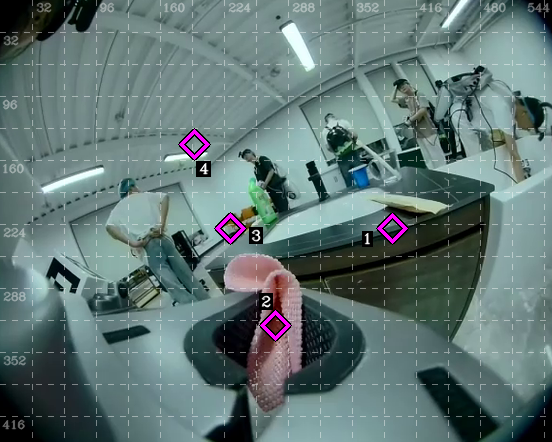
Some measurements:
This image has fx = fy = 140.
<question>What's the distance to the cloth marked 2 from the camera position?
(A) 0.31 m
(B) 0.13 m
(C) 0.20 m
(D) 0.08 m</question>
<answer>D</answer>
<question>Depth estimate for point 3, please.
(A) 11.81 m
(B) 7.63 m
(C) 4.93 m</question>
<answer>C</answer>
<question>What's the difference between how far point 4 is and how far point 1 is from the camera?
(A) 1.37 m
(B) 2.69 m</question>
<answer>B</answer>
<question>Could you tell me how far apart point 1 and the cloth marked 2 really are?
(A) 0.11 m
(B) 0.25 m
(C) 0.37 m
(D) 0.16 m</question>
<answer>B</answer>
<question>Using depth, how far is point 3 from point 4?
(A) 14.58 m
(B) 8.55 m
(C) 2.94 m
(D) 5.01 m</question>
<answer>C</answer>
